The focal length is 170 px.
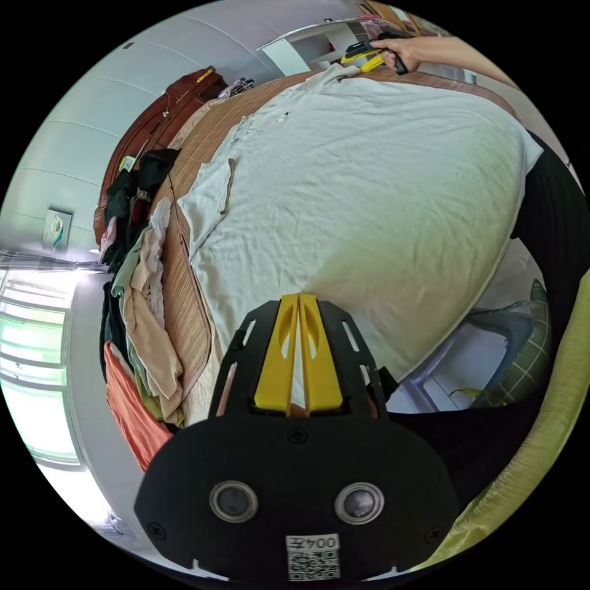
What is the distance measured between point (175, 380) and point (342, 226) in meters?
0.540

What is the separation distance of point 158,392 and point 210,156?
34.75 inches

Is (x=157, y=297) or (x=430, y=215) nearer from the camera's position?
(x=430, y=215)

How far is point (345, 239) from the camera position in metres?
0.198

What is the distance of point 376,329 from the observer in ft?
0.525

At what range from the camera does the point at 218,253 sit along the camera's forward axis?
13.73 inches

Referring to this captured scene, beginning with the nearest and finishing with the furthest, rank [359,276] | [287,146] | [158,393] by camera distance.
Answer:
[359,276]
[287,146]
[158,393]

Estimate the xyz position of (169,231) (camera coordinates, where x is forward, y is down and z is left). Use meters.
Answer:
(0.577, -0.291, 0.540)

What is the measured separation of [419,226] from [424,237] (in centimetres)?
1.4

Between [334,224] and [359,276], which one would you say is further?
[334,224]

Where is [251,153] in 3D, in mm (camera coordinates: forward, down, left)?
(362, -402, 128)

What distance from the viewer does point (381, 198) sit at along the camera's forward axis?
0.178 m

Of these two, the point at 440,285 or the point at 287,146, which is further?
the point at 287,146

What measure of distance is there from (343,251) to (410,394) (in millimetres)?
652

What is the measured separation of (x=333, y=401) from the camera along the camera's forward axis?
0.062 meters

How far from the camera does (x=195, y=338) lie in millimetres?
366

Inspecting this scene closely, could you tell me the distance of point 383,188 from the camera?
0.177 m

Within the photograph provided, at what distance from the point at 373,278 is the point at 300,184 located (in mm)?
215

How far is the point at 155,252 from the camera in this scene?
0.520 metres

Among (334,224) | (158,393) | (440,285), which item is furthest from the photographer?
(158,393)

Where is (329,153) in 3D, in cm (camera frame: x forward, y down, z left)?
(24.0, -26.1, -5.4)

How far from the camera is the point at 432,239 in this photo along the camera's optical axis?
0.137 m
